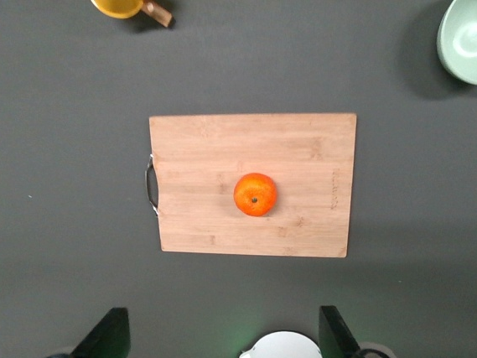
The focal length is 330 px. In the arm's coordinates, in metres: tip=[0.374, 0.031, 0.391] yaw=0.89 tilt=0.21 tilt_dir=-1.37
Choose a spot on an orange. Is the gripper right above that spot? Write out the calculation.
Orange: at (255, 190)
Where the gripper would land: (268, 191)
Gap right in the image ≈ -0.020 m
Gap up in the image ≈ 0.002 m
Image right, in the arm's axes = (cos(yaw), sin(yaw)) = (cos(0.89), sin(0.89)) = (0.629, 0.777)
Image up, in the arm's axes = (-sin(yaw), cos(yaw)) = (-0.777, 0.629)
Move = gap right × image right + gap up × image up = -0.020 × (0.629, 0.777) + 0.002 × (-0.777, 0.629) = (-0.014, -0.014) m
Target = tip + move = (0.374, 0.031) + (-0.014, -0.014) = (0.360, 0.017) m
Length of the move = √((-0.014)² + (-0.014)²) = 0.01980 m
Lined up (within 0.02 m)? 0.01980 < 0.02, so yes
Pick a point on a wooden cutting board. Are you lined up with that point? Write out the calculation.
Wooden cutting board: at (203, 154)
Where the gripper would land: (268, 191)
Gap right in the image ≈ -0.111 m
Gap up in the image ≈ 0.051 m
Image right, in the arm's axes = (cos(yaw), sin(yaw)) = (cos(0.89), sin(0.89)) = (0.629, 0.777)
Image up, in the arm's axes = (-sin(yaw), cos(yaw)) = (-0.777, 0.629)
Move = gap right × image right + gap up × image up = -0.111 × (0.629, 0.777) + 0.051 × (-0.777, 0.629) = (-0.109, -0.054) m
Target = tip + move = (0.374, 0.031) + (-0.109, -0.054) = (0.265, -0.023) m
Length of the move = √((-0.109)² + (-0.054)²) = 0.122 m
Lined up (within 0.02 m)? 0.122 ≥ 0.02, so no
